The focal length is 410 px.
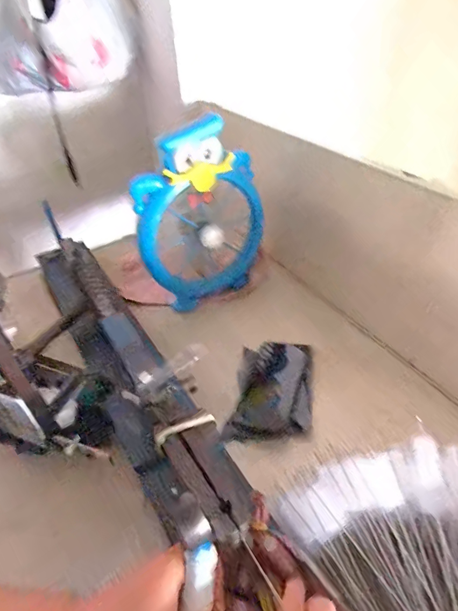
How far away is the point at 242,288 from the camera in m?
0.76

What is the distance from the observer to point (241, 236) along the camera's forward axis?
0.76m

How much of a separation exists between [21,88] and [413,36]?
1.37 meters

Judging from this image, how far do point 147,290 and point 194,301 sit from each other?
0.12m

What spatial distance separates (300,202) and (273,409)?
13.97 inches

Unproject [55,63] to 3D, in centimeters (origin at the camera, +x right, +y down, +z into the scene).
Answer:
(-35.1, -49.1, 81.7)

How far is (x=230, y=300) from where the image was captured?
0.76m

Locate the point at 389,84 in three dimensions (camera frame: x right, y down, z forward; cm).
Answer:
(61.6, -84.7, 153.2)

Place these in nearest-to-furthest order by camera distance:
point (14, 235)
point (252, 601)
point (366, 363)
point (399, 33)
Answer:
point (252, 601), point (366, 363), point (14, 235), point (399, 33)

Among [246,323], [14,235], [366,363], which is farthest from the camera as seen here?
[14,235]

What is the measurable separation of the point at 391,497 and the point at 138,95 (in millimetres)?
1112

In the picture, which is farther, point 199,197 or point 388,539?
point 199,197

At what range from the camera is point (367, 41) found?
1.36 m

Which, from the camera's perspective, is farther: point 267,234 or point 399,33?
point 399,33

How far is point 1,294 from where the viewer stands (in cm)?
67.6

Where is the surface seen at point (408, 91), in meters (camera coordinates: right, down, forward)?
(0.723, -0.863, 1.608)

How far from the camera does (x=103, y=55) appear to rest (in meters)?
0.87

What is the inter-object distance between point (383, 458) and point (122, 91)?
1.06 metres

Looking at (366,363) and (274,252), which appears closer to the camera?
(366,363)

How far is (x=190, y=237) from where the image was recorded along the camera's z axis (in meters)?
0.73

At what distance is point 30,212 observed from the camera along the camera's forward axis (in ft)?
4.00

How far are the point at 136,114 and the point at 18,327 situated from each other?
72.3 cm

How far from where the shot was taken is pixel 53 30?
71.0 centimetres
